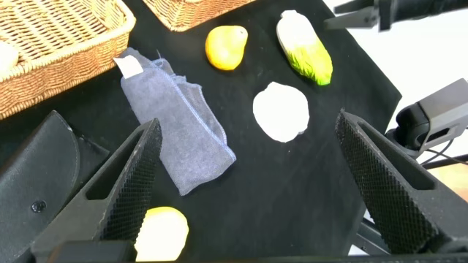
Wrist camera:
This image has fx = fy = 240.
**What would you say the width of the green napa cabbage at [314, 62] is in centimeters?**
7.2 cm wide.

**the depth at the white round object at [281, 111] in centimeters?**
It's about 41.4 cm away.

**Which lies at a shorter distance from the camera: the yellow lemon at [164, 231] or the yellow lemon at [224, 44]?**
the yellow lemon at [164, 231]

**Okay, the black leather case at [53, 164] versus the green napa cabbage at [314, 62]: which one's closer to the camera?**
Looks like the black leather case.

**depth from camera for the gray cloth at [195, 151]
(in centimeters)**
I'd say 30.7 cm.

